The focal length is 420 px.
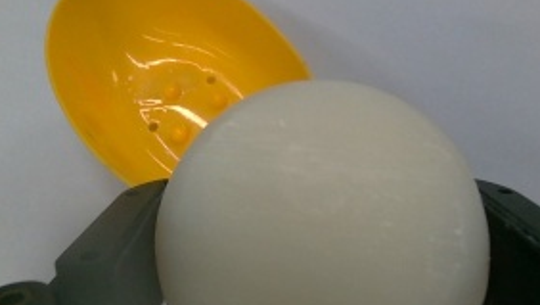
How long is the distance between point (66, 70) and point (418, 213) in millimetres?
143

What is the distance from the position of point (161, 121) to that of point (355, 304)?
0.125m

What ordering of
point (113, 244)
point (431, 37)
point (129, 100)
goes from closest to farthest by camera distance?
point (113, 244)
point (129, 100)
point (431, 37)

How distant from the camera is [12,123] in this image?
0.217 meters

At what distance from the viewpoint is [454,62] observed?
0.196 metres

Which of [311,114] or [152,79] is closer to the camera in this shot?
[311,114]

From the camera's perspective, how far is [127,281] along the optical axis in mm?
69

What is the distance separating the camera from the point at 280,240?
2.80 inches

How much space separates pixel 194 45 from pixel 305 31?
0.201 ft

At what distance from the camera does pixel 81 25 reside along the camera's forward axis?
172 mm

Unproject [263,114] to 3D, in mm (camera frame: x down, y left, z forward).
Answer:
(-7, 1, 78)

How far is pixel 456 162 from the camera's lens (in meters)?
0.079

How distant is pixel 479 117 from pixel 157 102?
0.141 metres

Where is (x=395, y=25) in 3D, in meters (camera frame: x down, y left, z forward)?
(-0.062, -0.062, 0.207)

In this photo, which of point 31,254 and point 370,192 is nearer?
point 370,192

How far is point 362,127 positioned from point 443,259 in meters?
0.027

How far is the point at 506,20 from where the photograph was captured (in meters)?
0.200

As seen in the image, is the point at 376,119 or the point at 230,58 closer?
the point at 376,119

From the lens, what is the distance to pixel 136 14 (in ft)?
0.585

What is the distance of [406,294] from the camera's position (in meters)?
0.070

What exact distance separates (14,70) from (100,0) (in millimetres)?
90

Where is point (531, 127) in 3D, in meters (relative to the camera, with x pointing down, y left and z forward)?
(-0.011, -0.115, 0.181)

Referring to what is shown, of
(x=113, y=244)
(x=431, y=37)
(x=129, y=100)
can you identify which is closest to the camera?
(x=113, y=244)
